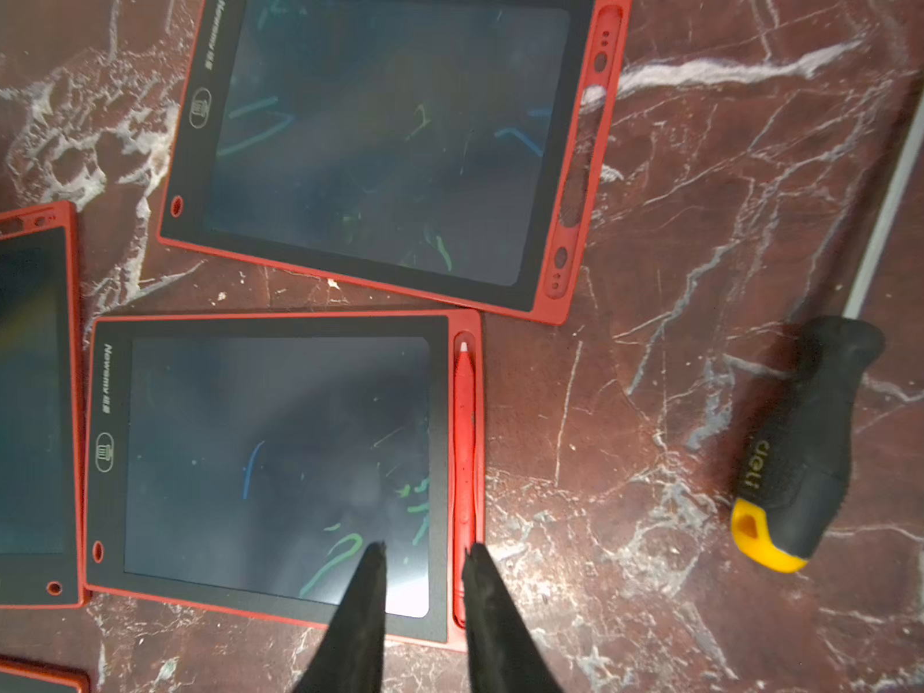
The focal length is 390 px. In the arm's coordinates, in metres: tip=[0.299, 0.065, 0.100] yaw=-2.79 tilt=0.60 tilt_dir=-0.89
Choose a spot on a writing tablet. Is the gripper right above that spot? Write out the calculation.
Writing tablet: at (273, 468)
Where the gripper would land: (464, 479)
Offset right in the picture ≈ -0.098 m
Offset up in the picture ≈ 0.000 m
Picture right, in the arm's axes = (cos(yaw), sin(yaw)) = (cos(-2.79), sin(-2.79)) = (-0.939, -0.344)
Picture up, in the arm's axes = (-sin(yaw), cos(yaw)) = (0.344, -0.939)
Move = offset right × picture right + offset up × picture up = -0.098 × (-0.939, -0.344) + 0.000 × (0.344, -0.939) = (0.092, 0.034) m
Goal = tip + move = (0.299, 0.065) + (0.092, 0.034) = (0.391, 0.099) m
Distance to move = √(0.092² + 0.034²) = 0.098 m
Lined up (within 0.02 m)? 0.098 ≥ 0.02, so no
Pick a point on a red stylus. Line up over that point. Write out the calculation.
Red stylus: at (464, 444)
Where the gripper would land: (464, 479)
Offset right in the picture ≈ -0.001 m
Offset up in the picture ≈ 0.015 m
Picture right, in the arm's axes = (cos(yaw), sin(yaw)) = (cos(-2.79), sin(-2.79)) = (-0.939, -0.344)
Picture up, in the arm's axes = (-sin(yaw), cos(yaw)) = (0.344, -0.939)
Move = offset right × picture right + offset up × picture up = -0.001 × (-0.939, -0.344) + 0.015 × (0.344, -0.939) = (0.006, -0.014) m
Goal = tip + move = (0.299, 0.065) + (0.006, -0.014) = (0.305, 0.051) m
Distance to move = √(0.006² + (-0.014)²) = 0.015 m
Lined up to begin with (within 0.02 m)? 0.015 < 0.02, so yes
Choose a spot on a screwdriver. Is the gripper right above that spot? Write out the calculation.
Screwdriver: at (801, 444)
Where the gripper would land: (464, 479)
Offset right in the picture ≈ 0.119 m
Offset up in the picture ≈ 0.022 m
Picture right, in the arm's axes = (cos(yaw), sin(yaw)) = (cos(-2.79), sin(-2.79)) = (-0.939, -0.344)
Picture up, in the arm's axes = (-sin(yaw), cos(yaw)) = (0.344, -0.939)
Move = offset right × picture right + offset up × picture up = 0.119 × (-0.939, -0.344) + 0.022 × (0.344, -0.939) = (-0.104, -0.062) m
Goal = tip + move = (0.299, 0.065) + (-0.104, -0.062) = (0.195, 0.003) m
Distance to move = √((-0.104)² + (-0.062)²) = 0.121 m
Lined up (within 0.02 m)? 0.121 ≥ 0.02, so no
